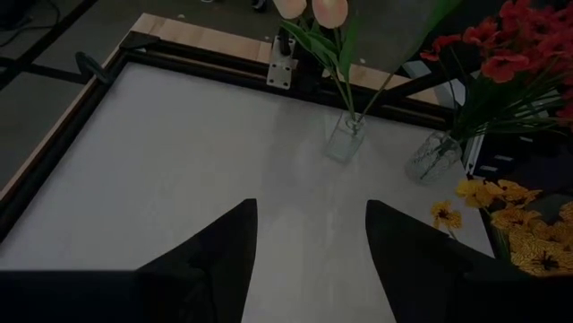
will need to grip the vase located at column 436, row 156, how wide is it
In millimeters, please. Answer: 64 millimeters
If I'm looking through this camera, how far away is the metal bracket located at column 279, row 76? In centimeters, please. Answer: 62.1 centimeters
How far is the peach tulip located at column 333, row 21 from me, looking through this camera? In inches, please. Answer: 11.4 inches
